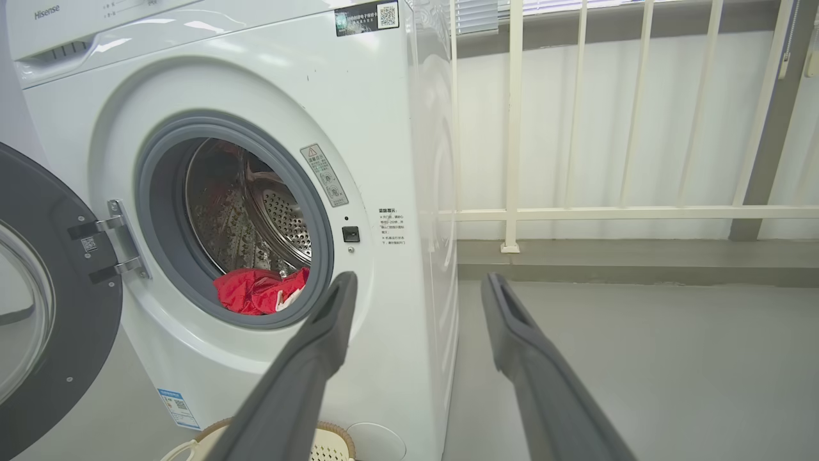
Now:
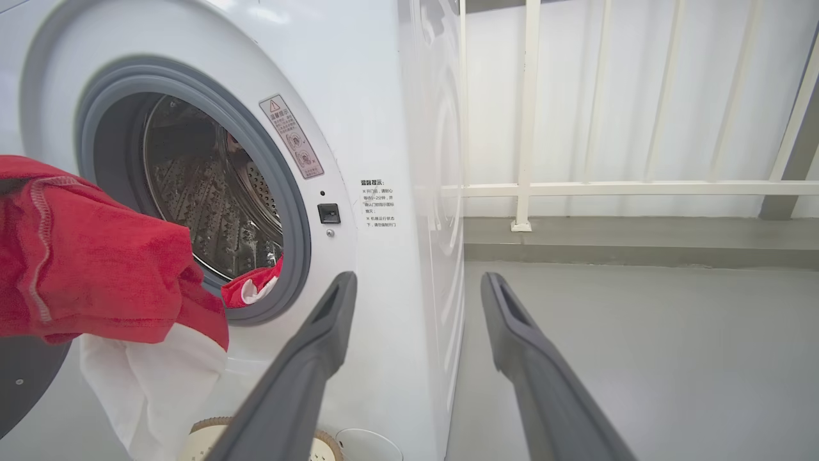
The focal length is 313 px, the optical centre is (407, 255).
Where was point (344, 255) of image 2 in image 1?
[361, 267]
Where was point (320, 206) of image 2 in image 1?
[343, 228]
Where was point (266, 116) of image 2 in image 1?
[305, 159]
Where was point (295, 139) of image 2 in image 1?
[327, 177]
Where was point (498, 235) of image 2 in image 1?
[489, 256]
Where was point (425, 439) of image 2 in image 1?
[427, 431]
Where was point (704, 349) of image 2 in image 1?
[676, 357]
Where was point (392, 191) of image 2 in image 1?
[403, 217]
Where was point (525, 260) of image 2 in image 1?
[514, 279]
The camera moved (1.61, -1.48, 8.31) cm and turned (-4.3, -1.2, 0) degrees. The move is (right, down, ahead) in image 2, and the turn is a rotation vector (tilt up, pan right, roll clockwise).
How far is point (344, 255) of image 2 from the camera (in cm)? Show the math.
In image 1: (361, 267)
Lens distortion: small
Corrected for the turn = (361, 267) rotated by (4.3, 1.2, 0) degrees = (368, 243)
Shift in x = 368 - 344 = 24 px
Pixels from centre = 368 - 407 = -39 px
Depth = (focal length * move right - pixels from centre * move ahead) / shift = (313 * 1.61 - (-39) * 8.31) / 24 = (503.93 - (-324.09)) / 24 = 828.02 / 24 = 34.5 cm
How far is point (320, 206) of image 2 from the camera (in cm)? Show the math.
In image 1: (343, 228)
Lens distortion: small
Corrected for the turn = (343, 228) rotated by (4.3, 1.2, 0) degrees = (349, 204)
Shift in x = 349 - 320 = 29 px
Pixels from centre = 349 - 407 = -58 px
Depth = (focal length * move right - pixels from centre * move ahead) / shift = (313 * 1.61 - (-58) * 8.31) / 29 = (503.93 - (-481.98)) / 29 = 985.91 / 29 = 34.0 cm
